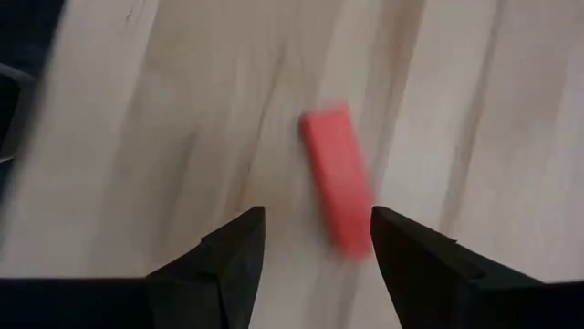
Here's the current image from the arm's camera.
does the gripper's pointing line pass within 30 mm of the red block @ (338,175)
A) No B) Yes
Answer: B) Yes
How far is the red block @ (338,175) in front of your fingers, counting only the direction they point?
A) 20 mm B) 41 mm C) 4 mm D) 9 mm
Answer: B) 41 mm
